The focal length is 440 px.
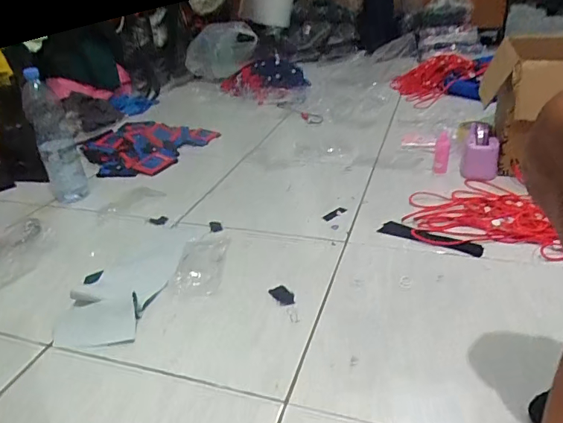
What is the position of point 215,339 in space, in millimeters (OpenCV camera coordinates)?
(-103, 200, 687)

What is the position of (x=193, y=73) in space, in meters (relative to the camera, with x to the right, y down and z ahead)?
(-0.386, -0.610, 1.943)

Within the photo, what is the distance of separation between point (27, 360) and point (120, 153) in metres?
0.726

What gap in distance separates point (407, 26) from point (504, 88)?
151.6 cm

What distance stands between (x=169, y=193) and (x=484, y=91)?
86.8 cm

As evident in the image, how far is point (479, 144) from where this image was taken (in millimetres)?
1079

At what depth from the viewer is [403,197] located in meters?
1.032

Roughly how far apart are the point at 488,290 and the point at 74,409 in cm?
66.8

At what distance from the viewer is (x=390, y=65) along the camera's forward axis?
2.106m

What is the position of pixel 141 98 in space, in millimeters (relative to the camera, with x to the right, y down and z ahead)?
(-596, -479, 1869)

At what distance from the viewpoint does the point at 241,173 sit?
1.197 m

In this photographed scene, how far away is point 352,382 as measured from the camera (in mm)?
606

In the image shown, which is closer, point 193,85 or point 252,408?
point 252,408

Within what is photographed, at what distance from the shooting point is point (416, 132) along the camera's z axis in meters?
1.395

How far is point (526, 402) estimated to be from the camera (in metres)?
0.545

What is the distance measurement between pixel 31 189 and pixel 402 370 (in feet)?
3.474

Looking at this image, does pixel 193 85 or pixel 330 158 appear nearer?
pixel 330 158

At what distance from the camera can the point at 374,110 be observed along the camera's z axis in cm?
171.6

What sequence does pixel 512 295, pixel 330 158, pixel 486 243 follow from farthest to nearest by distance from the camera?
pixel 330 158
pixel 486 243
pixel 512 295

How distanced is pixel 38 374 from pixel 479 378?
2.053ft

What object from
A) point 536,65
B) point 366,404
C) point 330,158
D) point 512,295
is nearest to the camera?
point 366,404

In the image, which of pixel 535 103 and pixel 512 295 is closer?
pixel 512 295

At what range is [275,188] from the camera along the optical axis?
1.212 meters
